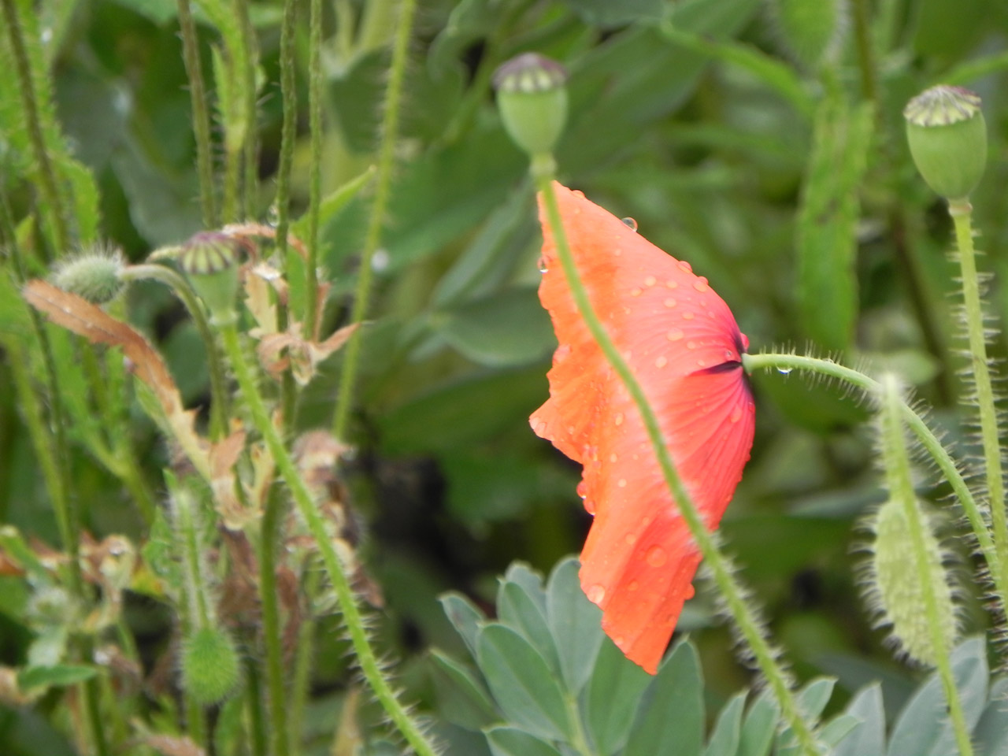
The depth of the green seed capsule at pixel x=947, y=139 is 26 cm.
In this image, the depth of the surface at x=626, y=511 is roughly 26 cm.
Measured from the camera, the surface at x=48, y=613 is 33 cm away.
A string stretched from the surface at x=713, y=387 to the green seed capsule at pixel x=947, y=139 would measure 5 cm.
The surface at x=651, y=378 appears at a camera distance of 27 cm.
